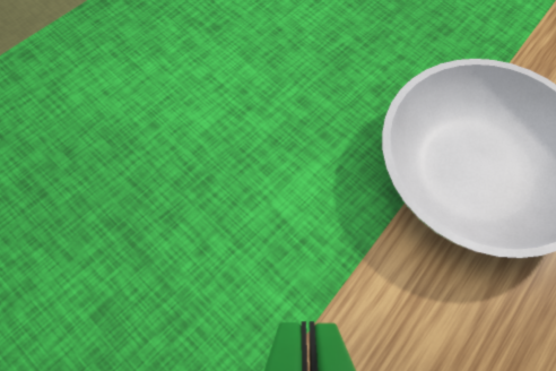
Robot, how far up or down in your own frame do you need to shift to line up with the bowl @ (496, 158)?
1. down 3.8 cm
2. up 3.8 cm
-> 2.
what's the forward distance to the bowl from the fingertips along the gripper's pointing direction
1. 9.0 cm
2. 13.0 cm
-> 1.
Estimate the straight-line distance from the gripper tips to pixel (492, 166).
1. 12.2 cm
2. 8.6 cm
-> 1.
